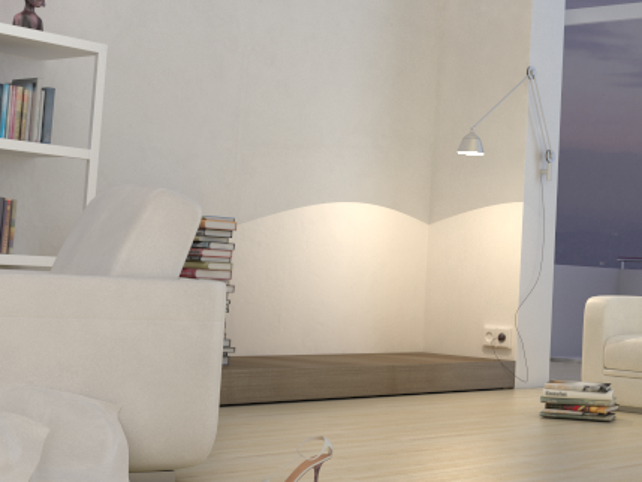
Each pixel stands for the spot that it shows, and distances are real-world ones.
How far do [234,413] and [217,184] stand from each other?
5.06 ft

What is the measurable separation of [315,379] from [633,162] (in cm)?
832

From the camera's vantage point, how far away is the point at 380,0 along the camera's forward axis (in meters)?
7.84

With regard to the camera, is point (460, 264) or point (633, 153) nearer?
point (460, 264)

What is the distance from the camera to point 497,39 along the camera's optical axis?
7.92m

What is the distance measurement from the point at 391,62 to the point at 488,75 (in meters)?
0.60

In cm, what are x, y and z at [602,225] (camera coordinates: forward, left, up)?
(1399, -300, 16)

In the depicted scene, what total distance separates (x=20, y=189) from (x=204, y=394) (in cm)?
259

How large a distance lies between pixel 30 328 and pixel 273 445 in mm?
1442

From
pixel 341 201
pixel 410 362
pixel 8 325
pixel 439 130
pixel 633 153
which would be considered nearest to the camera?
pixel 8 325

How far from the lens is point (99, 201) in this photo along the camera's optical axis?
14.1 ft

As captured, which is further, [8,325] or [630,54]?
[630,54]

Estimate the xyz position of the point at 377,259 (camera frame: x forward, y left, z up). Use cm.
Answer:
(789, -34, -11)

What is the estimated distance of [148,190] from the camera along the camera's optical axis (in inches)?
157

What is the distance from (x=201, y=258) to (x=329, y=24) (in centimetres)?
186

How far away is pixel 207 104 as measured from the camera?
22.7 ft

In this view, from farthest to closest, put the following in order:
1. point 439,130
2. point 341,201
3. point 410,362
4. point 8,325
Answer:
point 439,130
point 341,201
point 410,362
point 8,325

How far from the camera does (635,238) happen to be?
13956 mm

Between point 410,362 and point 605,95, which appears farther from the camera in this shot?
point 605,95

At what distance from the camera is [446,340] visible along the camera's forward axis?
26.5ft

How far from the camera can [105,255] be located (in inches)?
156

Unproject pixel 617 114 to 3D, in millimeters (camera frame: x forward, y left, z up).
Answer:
(14002, -3180, 1352)

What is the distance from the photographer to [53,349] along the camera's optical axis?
3.66m
